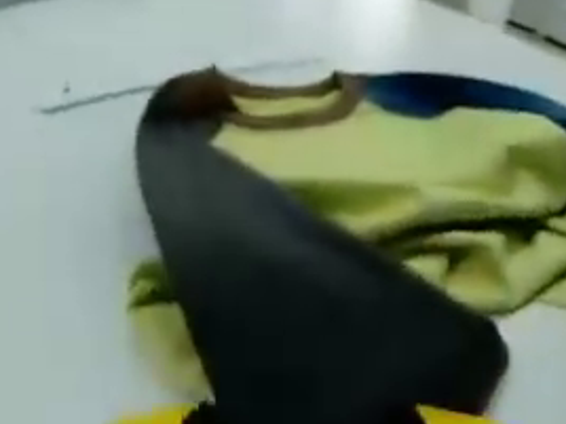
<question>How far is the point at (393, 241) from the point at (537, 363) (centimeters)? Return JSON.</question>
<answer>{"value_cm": 8.7}</answer>
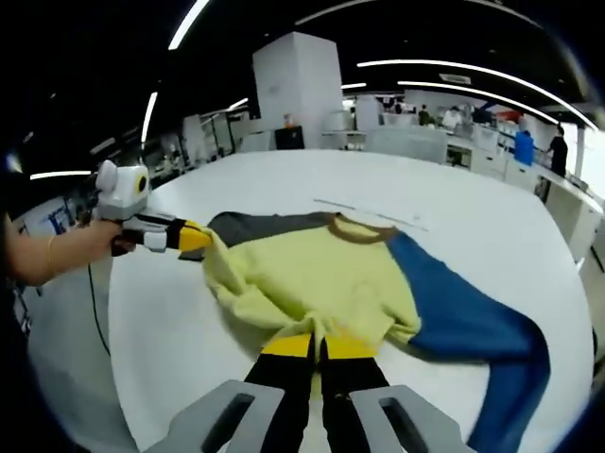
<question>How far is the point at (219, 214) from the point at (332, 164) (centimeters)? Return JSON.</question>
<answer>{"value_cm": 52.2}</answer>
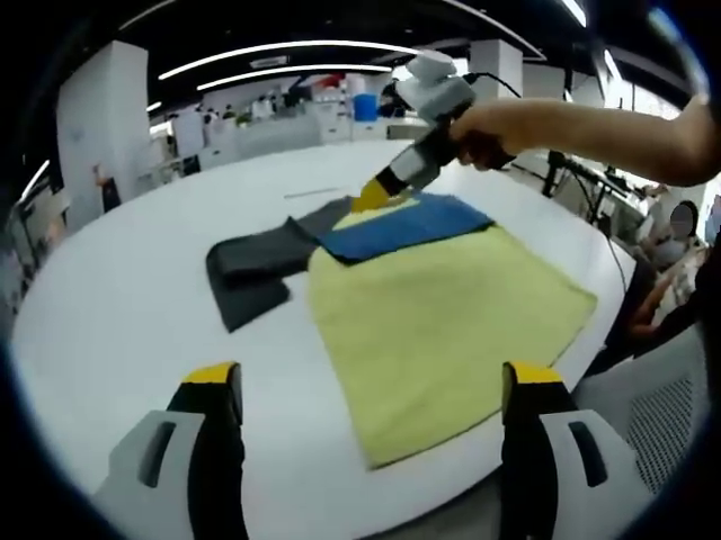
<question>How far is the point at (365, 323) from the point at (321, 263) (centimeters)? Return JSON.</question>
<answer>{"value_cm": 11.6}</answer>
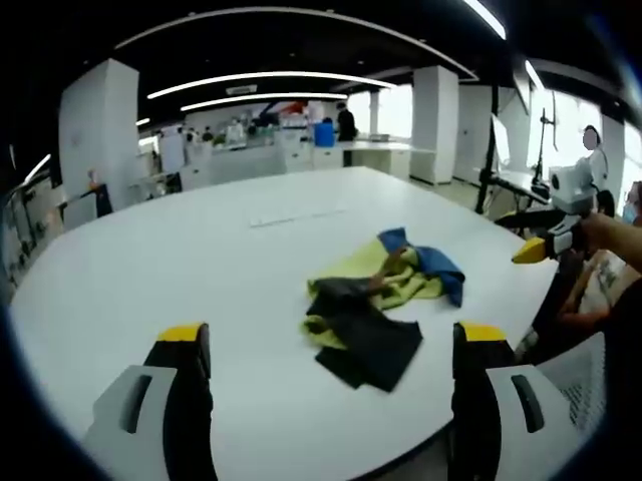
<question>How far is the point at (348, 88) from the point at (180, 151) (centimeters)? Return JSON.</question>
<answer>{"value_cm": 603.1}</answer>
